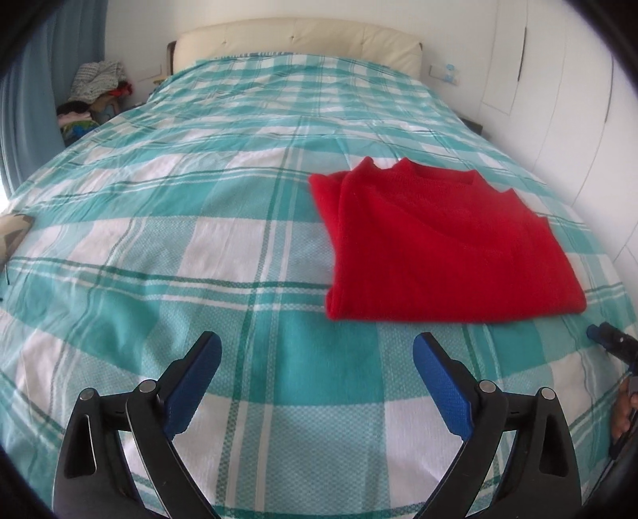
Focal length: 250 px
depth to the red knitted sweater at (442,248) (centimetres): 22
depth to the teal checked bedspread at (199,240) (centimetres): 23
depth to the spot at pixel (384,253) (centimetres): 22
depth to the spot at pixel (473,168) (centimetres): 41
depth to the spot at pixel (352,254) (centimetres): 21
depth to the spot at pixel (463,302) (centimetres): 18
